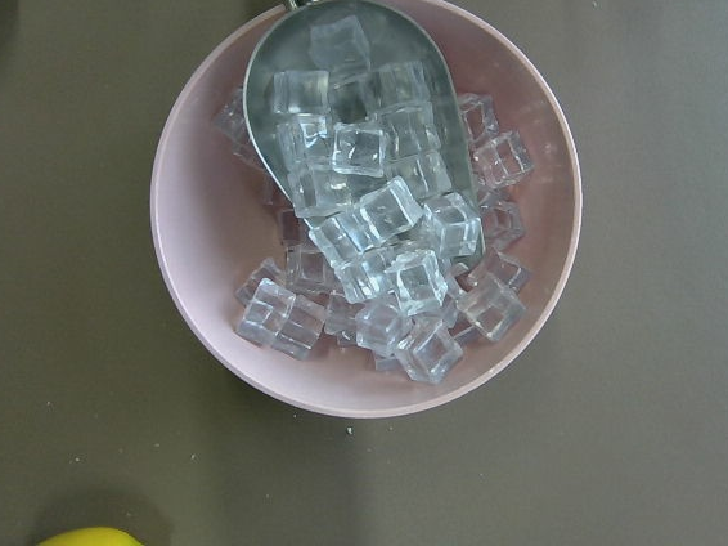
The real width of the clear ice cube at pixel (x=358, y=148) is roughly 1.0 in.
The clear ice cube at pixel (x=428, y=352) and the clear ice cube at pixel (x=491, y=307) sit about 1.5 in from each other.
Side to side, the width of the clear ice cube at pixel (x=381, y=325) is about 0.9 in.
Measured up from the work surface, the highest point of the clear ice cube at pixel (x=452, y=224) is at 3.6 in.
